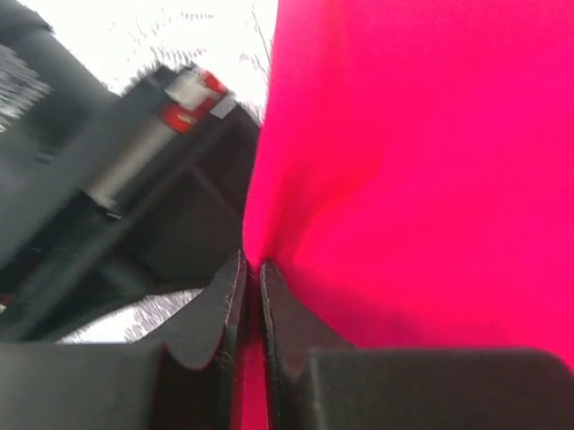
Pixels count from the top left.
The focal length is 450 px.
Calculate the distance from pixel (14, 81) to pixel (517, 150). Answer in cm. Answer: ~15.0 cm
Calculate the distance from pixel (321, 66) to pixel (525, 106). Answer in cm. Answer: ~6.6 cm
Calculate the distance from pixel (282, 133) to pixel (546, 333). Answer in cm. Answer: ~10.0 cm
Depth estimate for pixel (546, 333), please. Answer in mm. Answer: ~140 mm
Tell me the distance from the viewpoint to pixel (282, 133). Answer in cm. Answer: ~14.4 cm
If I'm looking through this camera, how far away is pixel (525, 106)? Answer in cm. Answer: ~14.7 cm
